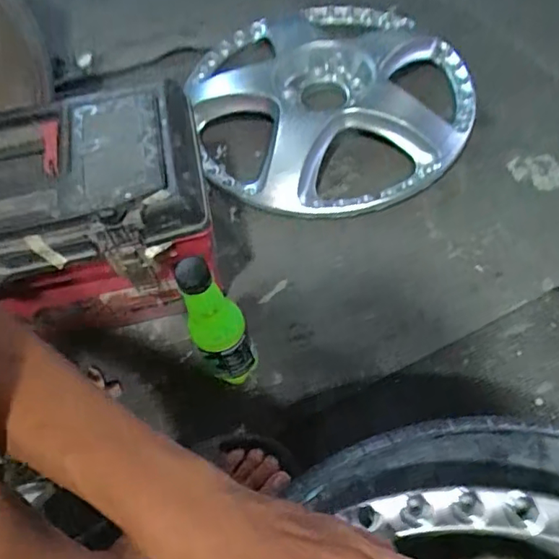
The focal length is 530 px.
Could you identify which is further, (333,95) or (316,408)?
(333,95)

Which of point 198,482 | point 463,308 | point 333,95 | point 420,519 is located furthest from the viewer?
point 333,95

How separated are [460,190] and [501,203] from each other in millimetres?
56

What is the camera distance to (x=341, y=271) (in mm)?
688

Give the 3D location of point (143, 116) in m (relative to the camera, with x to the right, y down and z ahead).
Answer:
(-0.144, -0.173, 0.581)

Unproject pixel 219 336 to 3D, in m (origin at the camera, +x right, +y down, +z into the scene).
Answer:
(-0.059, 0.056, 0.523)

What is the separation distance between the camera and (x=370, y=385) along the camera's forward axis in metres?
0.608

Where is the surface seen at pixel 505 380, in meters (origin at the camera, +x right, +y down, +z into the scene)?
(0.253, 0.112, 0.583)

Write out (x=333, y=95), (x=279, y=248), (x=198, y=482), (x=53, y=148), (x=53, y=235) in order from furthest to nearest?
1. (x=333, y=95)
2. (x=279, y=248)
3. (x=53, y=148)
4. (x=53, y=235)
5. (x=198, y=482)

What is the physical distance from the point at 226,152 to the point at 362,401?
1.436ft

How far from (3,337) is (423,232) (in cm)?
53.8

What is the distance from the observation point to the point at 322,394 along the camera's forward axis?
609mm

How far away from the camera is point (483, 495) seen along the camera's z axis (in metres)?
0.336

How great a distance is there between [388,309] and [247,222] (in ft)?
0.760

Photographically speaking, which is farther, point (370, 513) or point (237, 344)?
point (237, 344)

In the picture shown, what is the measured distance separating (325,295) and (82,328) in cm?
30.1

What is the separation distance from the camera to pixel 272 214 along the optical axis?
742 mm

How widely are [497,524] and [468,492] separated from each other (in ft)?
0.082

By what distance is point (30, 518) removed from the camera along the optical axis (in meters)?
0.317

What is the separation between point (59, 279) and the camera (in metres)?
0.557

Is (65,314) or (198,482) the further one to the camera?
(65,314)

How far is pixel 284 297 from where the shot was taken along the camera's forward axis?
0.687 m

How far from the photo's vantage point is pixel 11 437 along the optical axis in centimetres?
27.8
